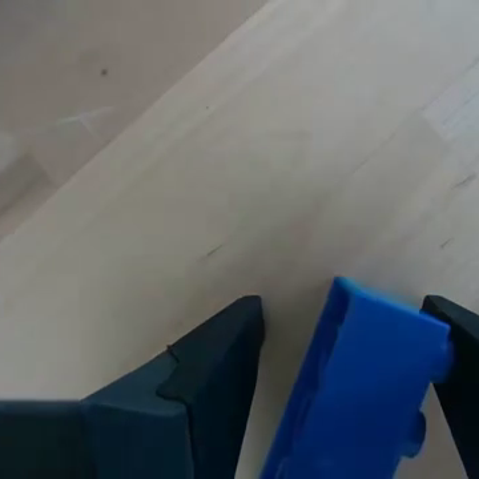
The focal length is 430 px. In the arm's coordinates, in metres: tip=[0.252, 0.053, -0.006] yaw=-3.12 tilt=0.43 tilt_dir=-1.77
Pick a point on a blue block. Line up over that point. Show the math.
Blue block: pixel (365, 373)
Spot straight below the gripper: (334, 317)
Gap right in the picture ≈ 0.000 m
Gap up in the picture ≈ -0.007 m
Picture right, in the arm's axes = (cos(yaw), sin(yaw)) = (cos(-3.12), sin(-3.12)) = (-1.000, -0.022)
Picture up, in the arm's axes = (-sin(yaw), cos(yaw)) = (0.022, -1.000)
Move = gap right · picture right + gap up · picture up = 0.000 · (-1.000, -0.022) + (-0.007) · (0.022, -1.000) = (0.000, 0.007) m
New position = tip + move = (0.252, 0.053) + (0.000, 0.007) = (0.252, 0.060) m
Distance to move = √(0.000² + 0.007²) = 0.007 m
Lined up before the move (within 0.02 m)? 0.007 < 0.02, so yes
